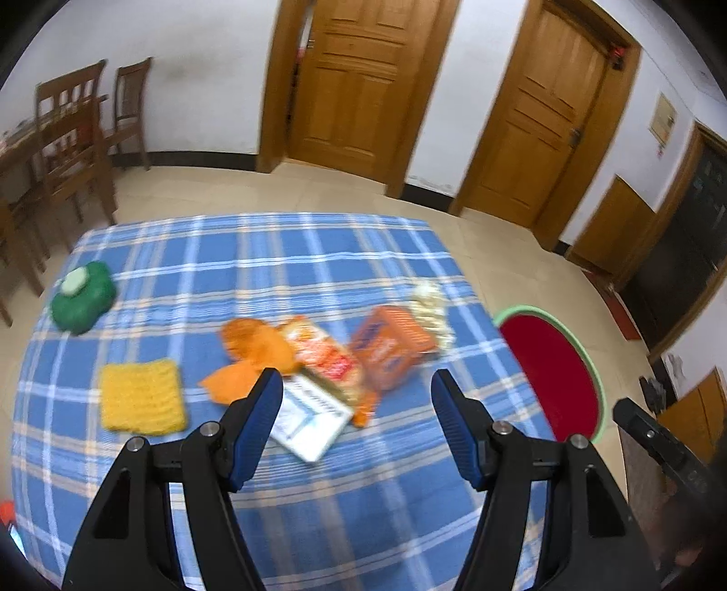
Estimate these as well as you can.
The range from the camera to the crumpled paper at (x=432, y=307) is 9.7 inches.
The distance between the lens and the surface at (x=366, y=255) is 13.5 inches.
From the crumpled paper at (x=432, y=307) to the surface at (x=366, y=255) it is 5.1 inches.
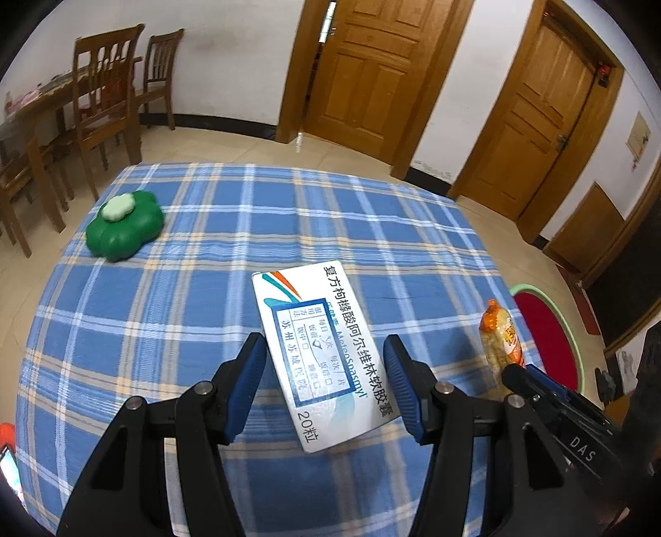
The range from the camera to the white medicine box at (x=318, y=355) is 4.3 inches.
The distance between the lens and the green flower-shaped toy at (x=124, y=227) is 7.2 inches.
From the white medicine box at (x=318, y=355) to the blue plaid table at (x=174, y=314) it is 5.3 inches.
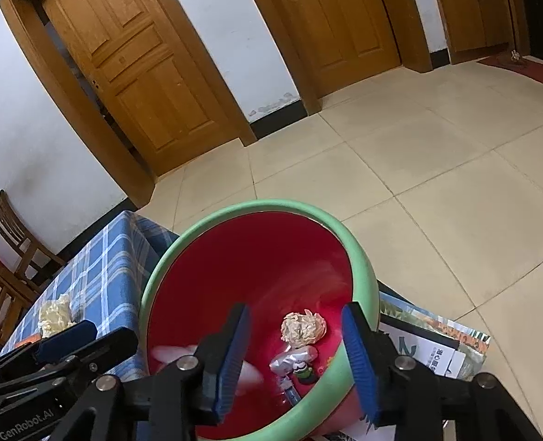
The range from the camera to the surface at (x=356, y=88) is 69.0 inches.
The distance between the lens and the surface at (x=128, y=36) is 55.3 inches.
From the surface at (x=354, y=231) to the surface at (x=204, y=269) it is 26.7 inches.
